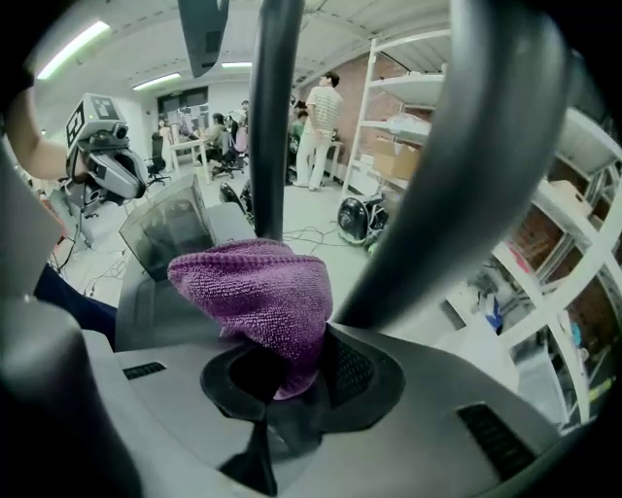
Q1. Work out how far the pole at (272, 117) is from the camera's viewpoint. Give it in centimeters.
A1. 12.7

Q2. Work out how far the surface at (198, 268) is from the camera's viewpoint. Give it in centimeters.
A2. 6.9

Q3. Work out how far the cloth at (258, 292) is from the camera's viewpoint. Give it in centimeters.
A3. 7.0

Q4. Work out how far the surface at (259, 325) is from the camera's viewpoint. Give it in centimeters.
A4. 6.5

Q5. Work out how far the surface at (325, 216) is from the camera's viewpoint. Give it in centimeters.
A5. 161.4

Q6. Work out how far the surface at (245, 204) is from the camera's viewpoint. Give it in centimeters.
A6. 123.2

